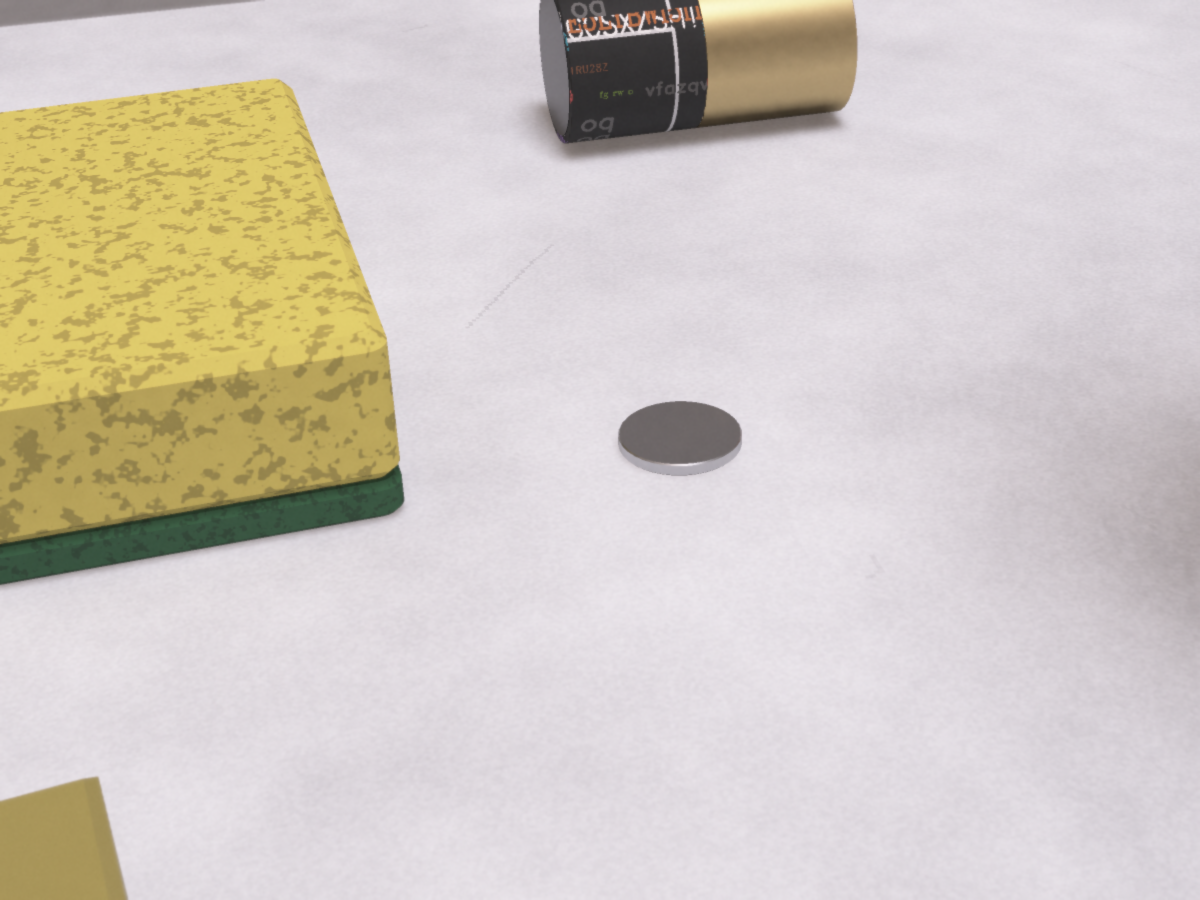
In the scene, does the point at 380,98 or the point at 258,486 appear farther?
the point at 380,98

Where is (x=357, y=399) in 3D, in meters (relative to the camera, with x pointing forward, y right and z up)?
(0.244, -0.033, 0.007)

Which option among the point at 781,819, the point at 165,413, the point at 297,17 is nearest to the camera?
the point at 781,819

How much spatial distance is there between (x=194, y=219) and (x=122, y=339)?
0.039 meters

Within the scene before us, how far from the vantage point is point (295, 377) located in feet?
0.787

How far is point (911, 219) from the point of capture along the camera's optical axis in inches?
13.25

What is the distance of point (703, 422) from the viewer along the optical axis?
0.891 feet

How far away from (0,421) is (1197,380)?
0.593 ft

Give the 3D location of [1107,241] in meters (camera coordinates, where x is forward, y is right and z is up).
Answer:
(0.326, 0.094, 0.038)

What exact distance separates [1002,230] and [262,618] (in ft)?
0.545

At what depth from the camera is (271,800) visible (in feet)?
0.676

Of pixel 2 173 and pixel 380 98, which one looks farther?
pixel 380 98

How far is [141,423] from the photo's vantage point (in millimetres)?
237

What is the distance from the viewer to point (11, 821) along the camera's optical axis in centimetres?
17.2

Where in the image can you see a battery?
(692,63)

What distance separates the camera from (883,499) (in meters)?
0.255

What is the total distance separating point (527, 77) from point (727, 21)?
6.7 centimetres

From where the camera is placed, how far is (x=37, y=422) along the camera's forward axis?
0.233m
